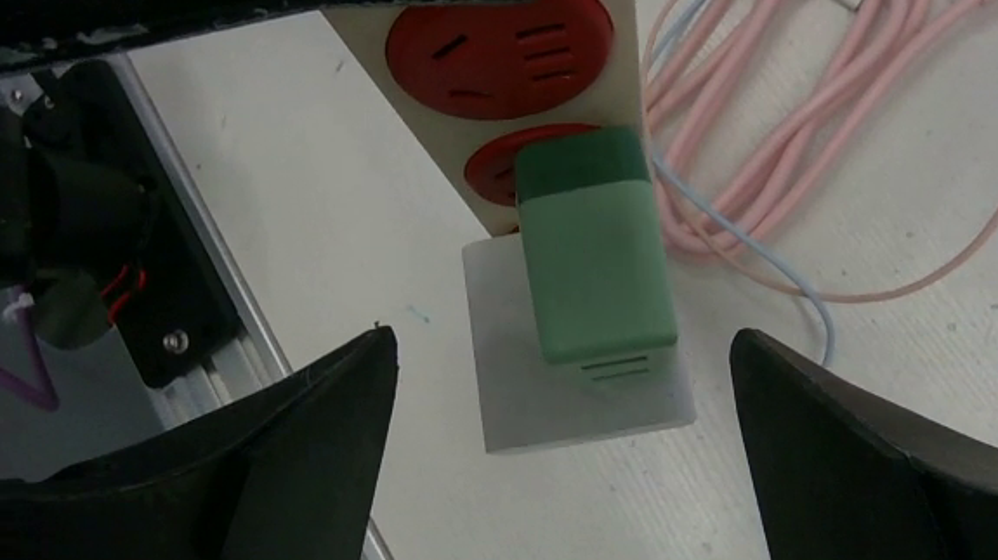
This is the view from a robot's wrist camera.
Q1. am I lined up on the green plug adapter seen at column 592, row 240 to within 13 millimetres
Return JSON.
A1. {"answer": false}

